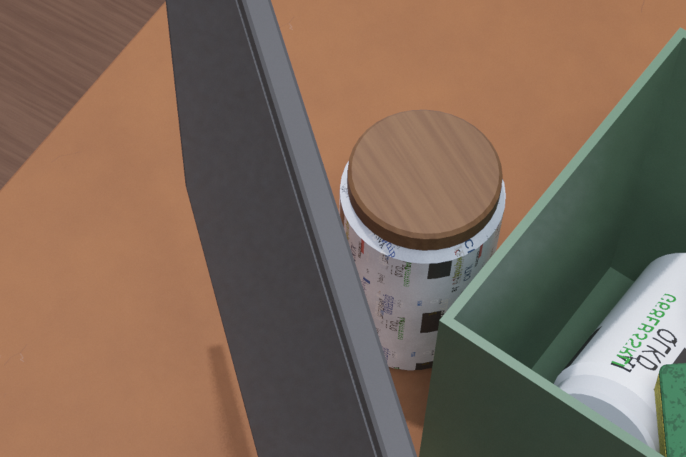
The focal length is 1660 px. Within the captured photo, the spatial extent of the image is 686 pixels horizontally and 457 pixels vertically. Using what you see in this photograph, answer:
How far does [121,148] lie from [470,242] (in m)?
0.274

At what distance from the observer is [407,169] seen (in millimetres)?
834

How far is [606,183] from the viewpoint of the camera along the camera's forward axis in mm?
824

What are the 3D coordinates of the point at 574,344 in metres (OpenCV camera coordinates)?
(0.132, 0.066, 0.944)

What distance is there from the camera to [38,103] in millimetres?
2114

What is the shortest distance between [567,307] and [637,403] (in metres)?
0.140

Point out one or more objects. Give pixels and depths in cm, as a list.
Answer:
- jar (419, 223): 81.8 cm

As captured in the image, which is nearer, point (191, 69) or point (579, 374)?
point (191, 69)

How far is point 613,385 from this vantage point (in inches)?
31.35

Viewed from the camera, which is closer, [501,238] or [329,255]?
[329,255]

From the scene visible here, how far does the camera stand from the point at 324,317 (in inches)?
17.42

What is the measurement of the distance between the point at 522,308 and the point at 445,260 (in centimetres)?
4.5

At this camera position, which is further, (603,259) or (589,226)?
(603,259)

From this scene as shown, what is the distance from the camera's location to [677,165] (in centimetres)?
86.1

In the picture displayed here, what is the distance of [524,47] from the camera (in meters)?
1.059

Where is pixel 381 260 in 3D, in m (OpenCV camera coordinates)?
(0.019, 0.016, 0.837)

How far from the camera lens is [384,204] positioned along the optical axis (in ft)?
2.699

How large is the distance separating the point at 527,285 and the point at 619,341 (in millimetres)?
61
